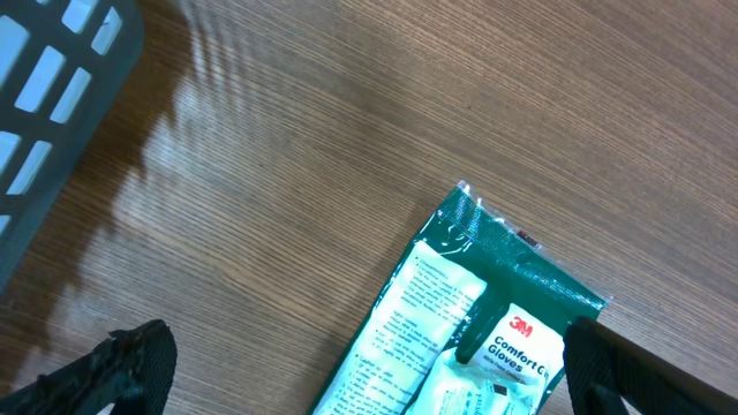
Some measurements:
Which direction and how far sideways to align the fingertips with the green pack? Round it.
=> right 7 cm
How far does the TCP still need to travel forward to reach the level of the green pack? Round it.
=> 12 cm
